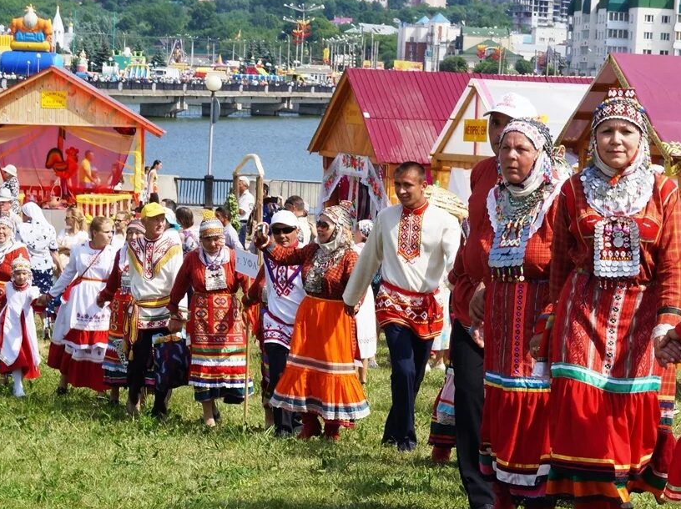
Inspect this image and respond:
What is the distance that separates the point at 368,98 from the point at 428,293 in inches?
526

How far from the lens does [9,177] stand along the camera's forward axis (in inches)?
764

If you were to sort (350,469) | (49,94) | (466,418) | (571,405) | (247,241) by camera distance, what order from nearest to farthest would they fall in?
(571,405)
(466,418)
(350,469)
(247,241)
(49,94)

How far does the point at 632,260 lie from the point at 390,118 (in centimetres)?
1613

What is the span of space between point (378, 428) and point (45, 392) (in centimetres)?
357

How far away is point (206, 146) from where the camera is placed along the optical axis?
259 ft

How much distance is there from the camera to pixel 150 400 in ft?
39.3

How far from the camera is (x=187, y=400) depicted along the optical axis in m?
11.9

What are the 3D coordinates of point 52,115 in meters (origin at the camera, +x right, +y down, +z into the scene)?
(-5.37, -2.59, 27.32)

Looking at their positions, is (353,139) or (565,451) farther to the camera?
(353,139)

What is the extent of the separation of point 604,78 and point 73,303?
5.49 m

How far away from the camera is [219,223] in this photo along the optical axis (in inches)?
411

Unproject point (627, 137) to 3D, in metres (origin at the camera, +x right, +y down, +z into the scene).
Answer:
(1.12, -0.46, 5.69)

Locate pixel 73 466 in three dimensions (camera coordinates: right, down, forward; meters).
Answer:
(-1.58, 1.25, 8.65)

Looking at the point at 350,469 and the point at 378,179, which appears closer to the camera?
the point at 350,469

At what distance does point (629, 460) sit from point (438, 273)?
134 inches

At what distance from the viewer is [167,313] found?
10.8 metres

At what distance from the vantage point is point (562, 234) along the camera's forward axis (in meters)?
5.88

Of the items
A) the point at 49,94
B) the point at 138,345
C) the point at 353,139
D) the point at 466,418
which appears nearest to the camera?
the point at 466,418

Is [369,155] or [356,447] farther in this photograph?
[369,155]

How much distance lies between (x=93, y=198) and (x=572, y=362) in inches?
889

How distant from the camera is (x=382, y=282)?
9121mm

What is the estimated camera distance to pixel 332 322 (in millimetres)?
9498
